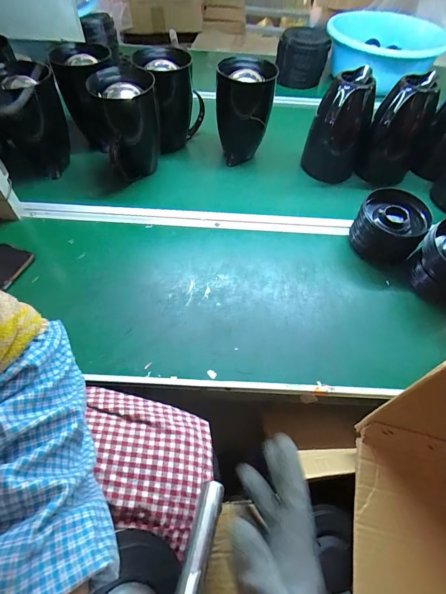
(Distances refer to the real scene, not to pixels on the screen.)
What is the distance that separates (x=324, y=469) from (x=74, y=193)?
2.513 ft

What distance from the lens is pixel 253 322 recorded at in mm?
551

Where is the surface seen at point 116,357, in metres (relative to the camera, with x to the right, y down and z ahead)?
(-0.165, 0.094, 0.494)

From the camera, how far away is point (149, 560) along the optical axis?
0.840ft

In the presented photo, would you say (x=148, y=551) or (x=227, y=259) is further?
(x=227, y=259)

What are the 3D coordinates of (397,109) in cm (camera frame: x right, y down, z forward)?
(35.8, -38.5, 65.6)

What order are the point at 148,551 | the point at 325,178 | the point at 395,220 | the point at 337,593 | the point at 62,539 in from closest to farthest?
the point at 62,539 < the point at 148,551 < the point at 337,593 < the point at 395,220 < the point at 325,178

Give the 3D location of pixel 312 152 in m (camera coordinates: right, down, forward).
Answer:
(0.210, -0.339, 0.749)

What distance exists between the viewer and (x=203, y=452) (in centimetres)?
35.5

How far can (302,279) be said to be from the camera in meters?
0.601

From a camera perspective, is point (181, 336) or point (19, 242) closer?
point (181, 336)

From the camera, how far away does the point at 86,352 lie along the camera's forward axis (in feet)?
1.636

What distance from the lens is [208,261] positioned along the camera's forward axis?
0.608 m

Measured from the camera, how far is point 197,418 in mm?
385

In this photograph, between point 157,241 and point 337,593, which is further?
point 157,241

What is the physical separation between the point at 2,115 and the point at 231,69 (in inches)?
19.34

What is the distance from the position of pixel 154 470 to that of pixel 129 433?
0.049 m

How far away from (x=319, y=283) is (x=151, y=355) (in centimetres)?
33.0

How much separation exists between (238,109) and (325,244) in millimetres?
377

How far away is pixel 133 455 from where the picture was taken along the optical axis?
1.092 feet

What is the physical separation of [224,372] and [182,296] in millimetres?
160

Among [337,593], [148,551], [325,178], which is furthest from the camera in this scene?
[325,178]

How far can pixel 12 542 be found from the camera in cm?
17.4
